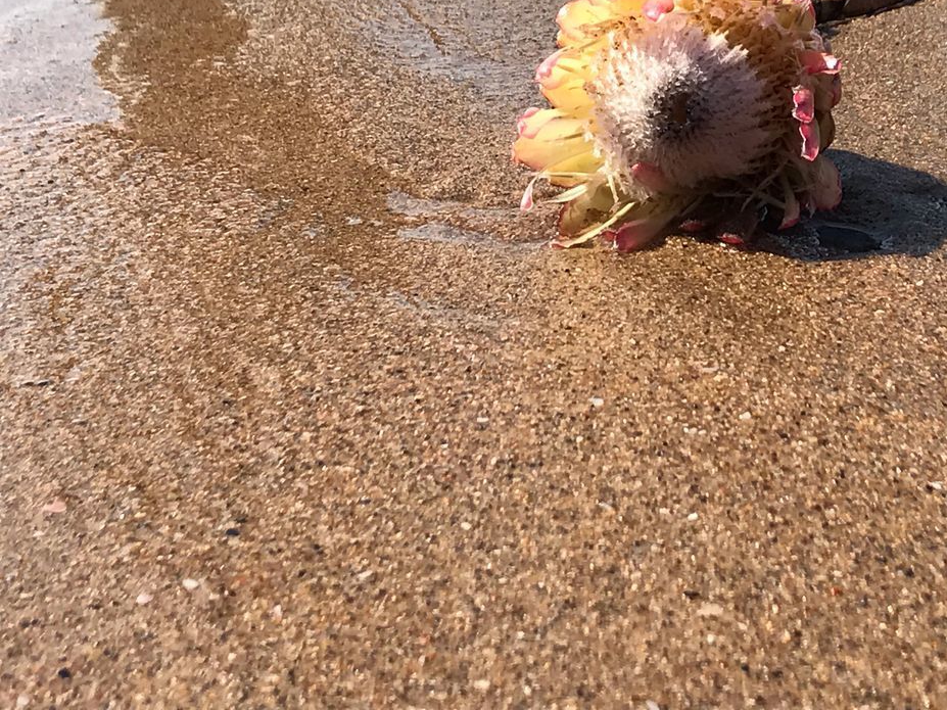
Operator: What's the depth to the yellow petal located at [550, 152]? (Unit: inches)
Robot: 16.0 in
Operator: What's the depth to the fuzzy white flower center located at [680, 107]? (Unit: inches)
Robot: 15.1 in
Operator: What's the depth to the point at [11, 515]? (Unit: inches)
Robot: 13.1 in
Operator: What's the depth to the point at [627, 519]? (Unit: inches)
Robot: 12.9 in
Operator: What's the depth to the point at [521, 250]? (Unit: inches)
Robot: 16.4 in
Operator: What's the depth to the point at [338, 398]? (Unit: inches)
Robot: 14.1 in
